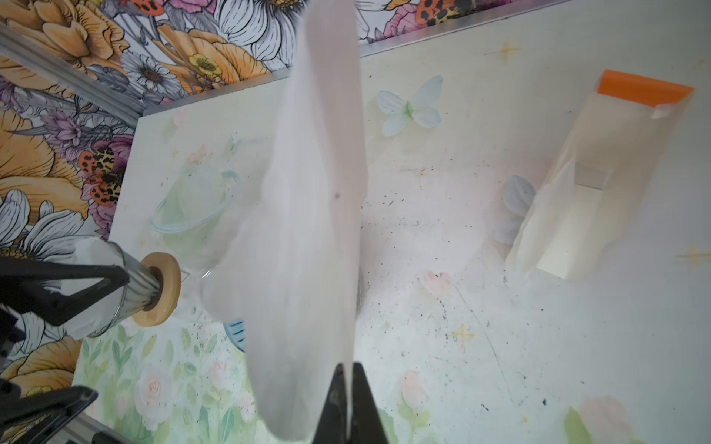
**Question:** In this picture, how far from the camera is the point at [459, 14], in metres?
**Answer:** Depth: 0.407 m.

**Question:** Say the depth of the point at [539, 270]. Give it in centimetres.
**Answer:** About 29.0 cm from the camera.

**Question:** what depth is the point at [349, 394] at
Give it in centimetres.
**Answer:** 7.5 cm, roughly.

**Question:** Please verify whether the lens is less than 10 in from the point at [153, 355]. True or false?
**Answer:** false

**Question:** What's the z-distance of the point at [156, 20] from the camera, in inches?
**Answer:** 18.5 in from the camera.

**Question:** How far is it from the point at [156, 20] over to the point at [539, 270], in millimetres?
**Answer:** Estimated: 739 mm.

